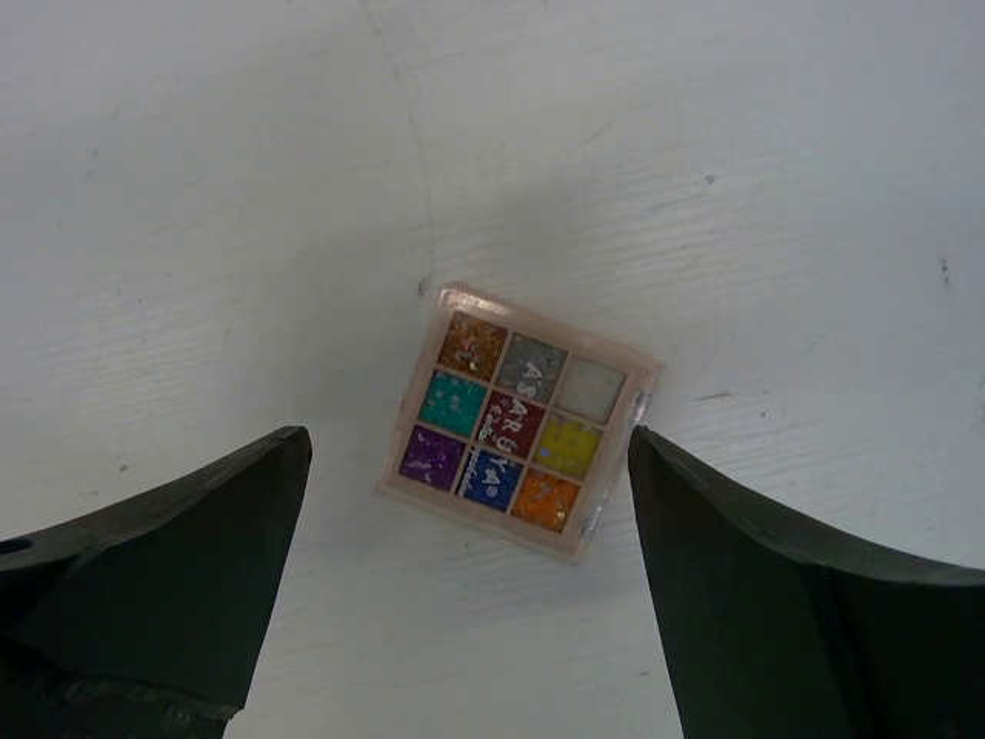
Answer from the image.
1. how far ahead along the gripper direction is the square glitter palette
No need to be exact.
3 cm
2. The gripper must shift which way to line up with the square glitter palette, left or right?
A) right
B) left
A
